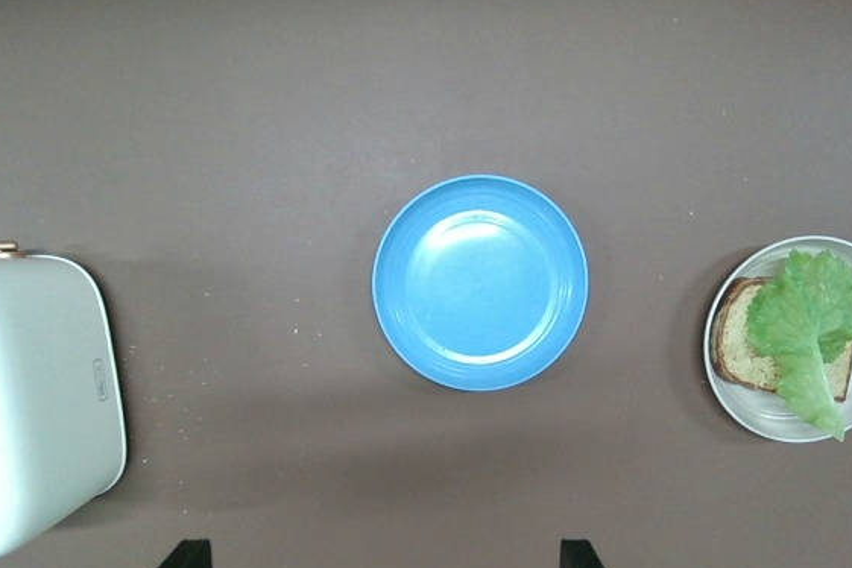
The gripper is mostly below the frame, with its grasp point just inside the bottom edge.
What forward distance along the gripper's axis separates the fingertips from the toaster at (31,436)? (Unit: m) 0.26 meters in the pointing direction.
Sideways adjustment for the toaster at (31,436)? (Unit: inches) Estimate: 11 inches to the left.
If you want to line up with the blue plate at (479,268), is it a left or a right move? I'm going with right.
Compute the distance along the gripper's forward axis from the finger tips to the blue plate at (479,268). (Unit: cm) 40 centimeters.
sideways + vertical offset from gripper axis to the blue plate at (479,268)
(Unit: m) It's 0.06 meters to the right and 0.08 meters up in the gripper's frame.
